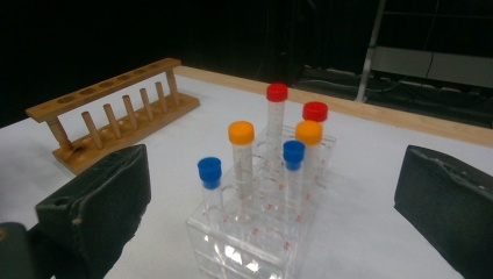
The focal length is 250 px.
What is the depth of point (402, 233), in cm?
25.2
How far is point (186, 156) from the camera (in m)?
0.368
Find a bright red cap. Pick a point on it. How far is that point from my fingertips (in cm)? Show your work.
Where the fingertips would meet: at (266, 158), depth ≈ 11.2 cm
Bright red cap: at (315, 108), depth ≈ 21.0 cm
Forward = object depth − fingertip depth = 21.0 − 11.2 = 9.8 cm
Right of the fingertips ≈ 4.9 cm
Down from the fingertips ≈ -3.4 cm
Straight-line distance = √(forward² + right² + down²) = √(9.8² + 4.9² + (-3.4)²) = 11.5 cm
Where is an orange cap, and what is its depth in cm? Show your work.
Location: (240, 130)
Edges: (228, 133), (254, 133)
Apparent size = 254 − 228 = 26 px
Real size ≈ 2.0 cm
Distance from the camera = focal length × real size ÷ apparent size = 250 × 2.0 ÷ 26 = 19.2 cm
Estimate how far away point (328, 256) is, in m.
0.237
